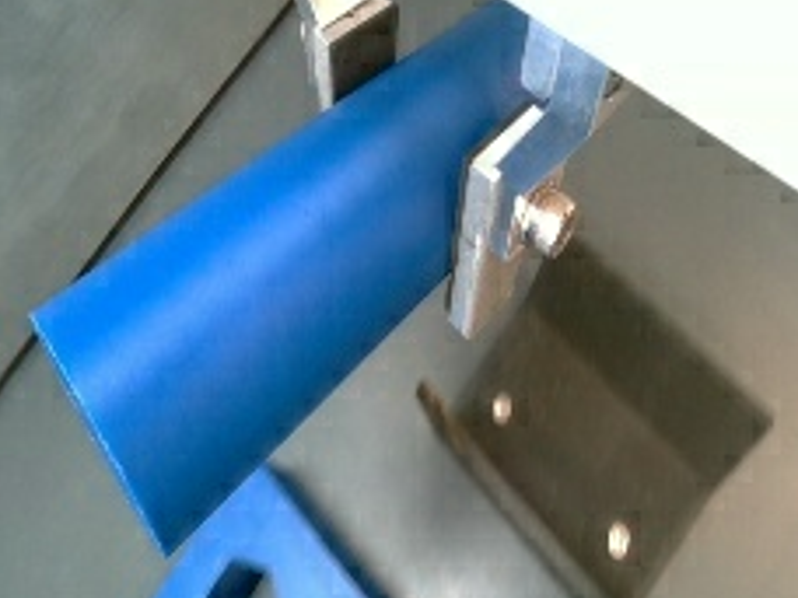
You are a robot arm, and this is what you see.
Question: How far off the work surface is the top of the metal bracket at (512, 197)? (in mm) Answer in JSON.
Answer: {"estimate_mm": 221}

